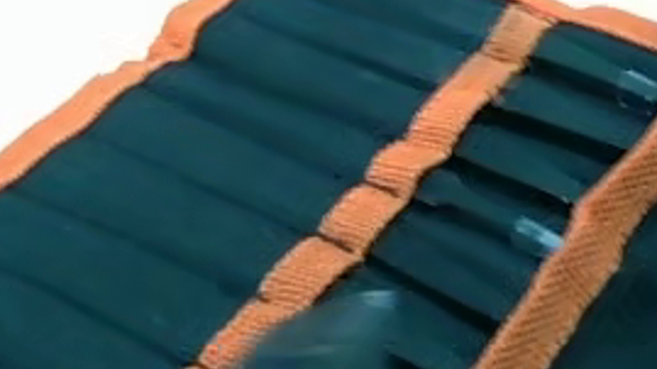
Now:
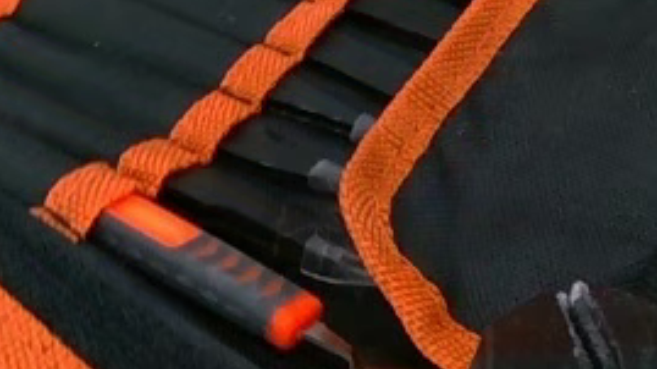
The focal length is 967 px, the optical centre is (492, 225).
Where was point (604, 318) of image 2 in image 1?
on the gripper
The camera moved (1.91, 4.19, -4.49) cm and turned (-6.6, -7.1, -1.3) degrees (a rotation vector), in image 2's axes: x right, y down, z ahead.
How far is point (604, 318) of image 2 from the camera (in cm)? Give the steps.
Match in image 1: it moves with the camera, so can't triangulate
Estimated depth ≈ 8.3 cm
